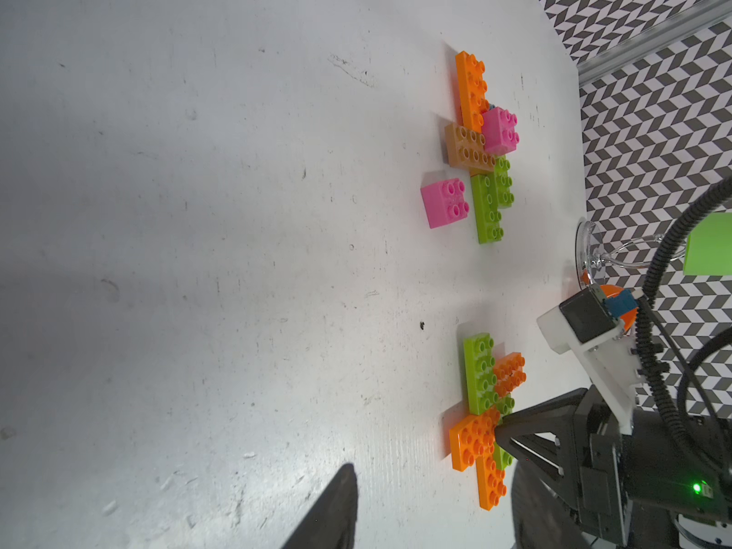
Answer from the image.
camera depth of point (567, 155) = 52.0 cm
greater camera distance (point (683, 139), point (264, 47)) = point (683, 139)
spatial distance point (357, 53) to point (137, 453) = 24.1 cm
measured distance point (264, 47) to point (567, 155) = 54.5 cm
foreground pick, point (357, 53) vs point (137, 453) = point (137, 453)
